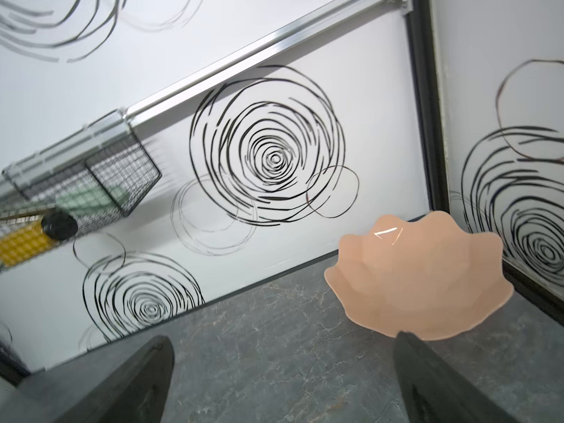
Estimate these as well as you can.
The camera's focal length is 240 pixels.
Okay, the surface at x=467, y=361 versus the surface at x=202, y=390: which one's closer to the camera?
the surface at x=467, y=361
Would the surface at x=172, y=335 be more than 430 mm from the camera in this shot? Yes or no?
yes
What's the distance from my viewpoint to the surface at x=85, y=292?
622 mm
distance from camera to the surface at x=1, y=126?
444 mm
